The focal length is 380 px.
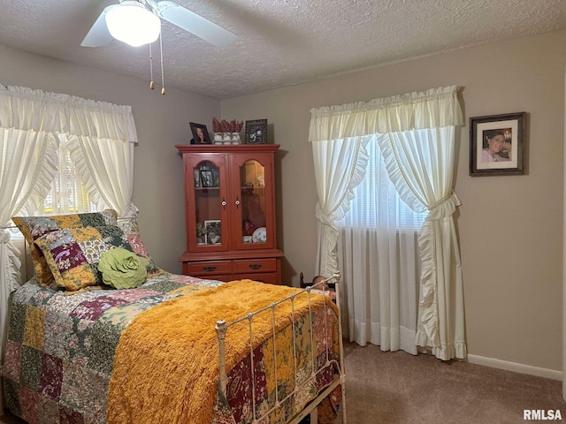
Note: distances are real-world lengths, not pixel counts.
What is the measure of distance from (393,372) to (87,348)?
2100mm

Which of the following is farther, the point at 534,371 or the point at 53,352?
the point at 534,371

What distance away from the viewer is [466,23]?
7.84 feet

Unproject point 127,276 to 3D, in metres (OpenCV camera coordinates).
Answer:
(-0.97, 0.41, 2.40)

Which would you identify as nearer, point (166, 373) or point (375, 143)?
point (166, 373)

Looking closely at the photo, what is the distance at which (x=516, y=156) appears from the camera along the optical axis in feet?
8.86

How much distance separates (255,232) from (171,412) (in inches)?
87.8

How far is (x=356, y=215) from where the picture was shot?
11.1 feet

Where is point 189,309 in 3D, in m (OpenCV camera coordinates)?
(-0.45, 0.47, 1.85)

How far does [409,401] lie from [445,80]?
2.31m

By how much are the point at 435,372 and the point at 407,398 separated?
1.52 ft

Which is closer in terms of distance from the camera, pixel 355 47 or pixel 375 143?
pixel 355 47

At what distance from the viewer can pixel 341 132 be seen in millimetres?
3365

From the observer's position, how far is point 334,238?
348 centimetres

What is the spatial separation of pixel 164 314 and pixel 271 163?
2.06 metres

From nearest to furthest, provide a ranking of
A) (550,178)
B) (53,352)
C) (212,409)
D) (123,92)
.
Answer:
(212,409), (53,352), (550,178), (123,92)

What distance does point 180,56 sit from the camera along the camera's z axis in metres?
2.83

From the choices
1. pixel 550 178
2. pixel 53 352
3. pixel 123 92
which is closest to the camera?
pixel 53 352

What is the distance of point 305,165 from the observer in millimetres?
3715

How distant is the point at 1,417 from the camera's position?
2.44 m

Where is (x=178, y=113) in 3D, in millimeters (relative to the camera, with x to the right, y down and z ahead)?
(-1015, -955, 3717)

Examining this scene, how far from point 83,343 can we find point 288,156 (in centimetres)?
248

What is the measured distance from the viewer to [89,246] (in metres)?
2.46
